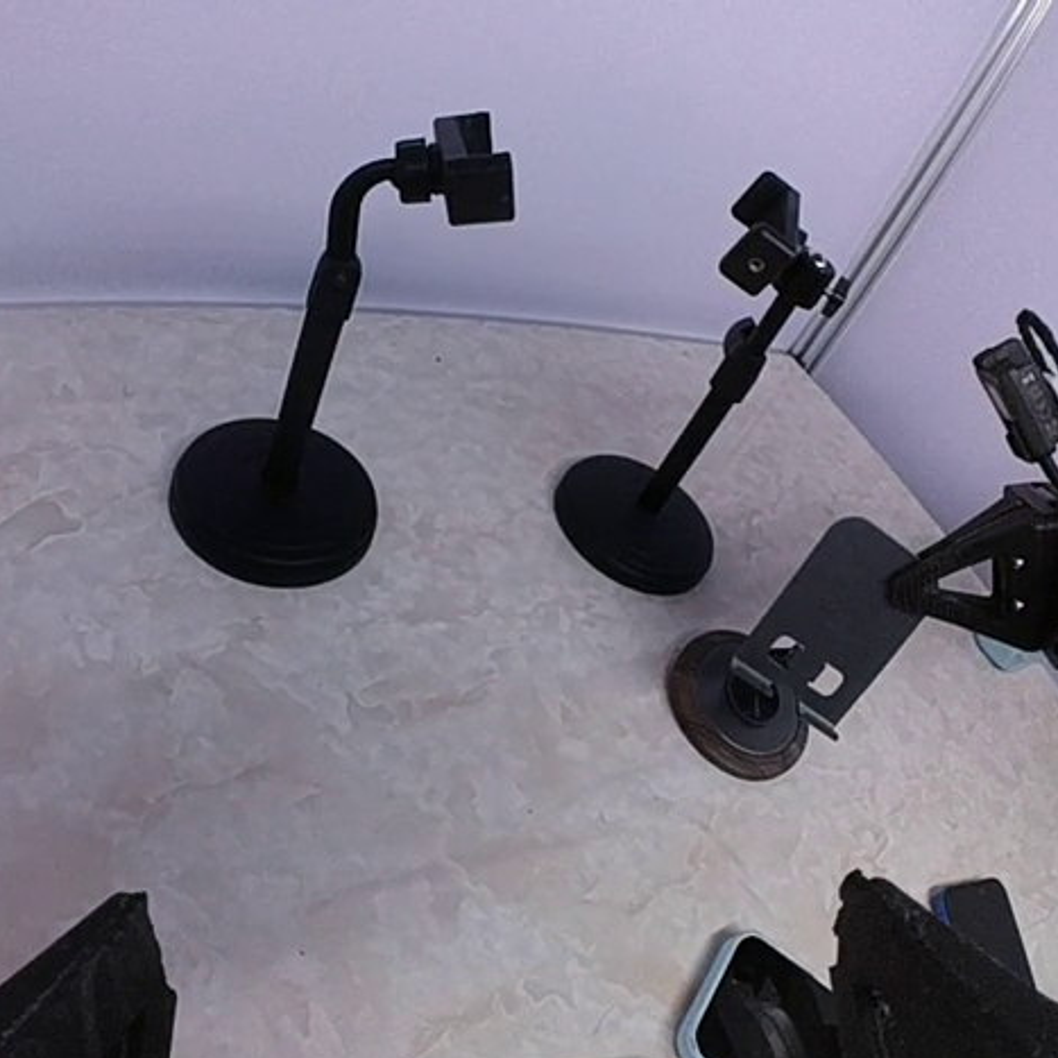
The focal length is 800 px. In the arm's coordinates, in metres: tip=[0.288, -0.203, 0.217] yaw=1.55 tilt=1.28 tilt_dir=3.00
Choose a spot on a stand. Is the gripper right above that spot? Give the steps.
Stand: at (626, 510)
Spot straight below the gripper: below the image
Offset right in the image ≈ 0.168 m
Offset up in the image ≈ 0.348 m
Image right, in the arm's axes = (cos(yaw), sin(yaw)) = (cos(1.55), sin(1.55)) = (0.021, 1.000)
Image up, in the arm's axes = (-sin(yaw), cos(yaw)) = (-1.000, 0.021)
Move = offset right × image right + offset up × image up = 0.168 × (0.021, 1.000) + 0.348 × (-1.000, 0.021) = (-0.344, 0.175) m
Goal = tip + move = (0.288, -0.203) + (-0.344, 0.175) = (-0.056, -0.028) m
Distance to move = √((-0.344)² + 0.175²) = 0.386 m
Lined up (within 0.02 m)? 0.386 ≥ 0.02, so no
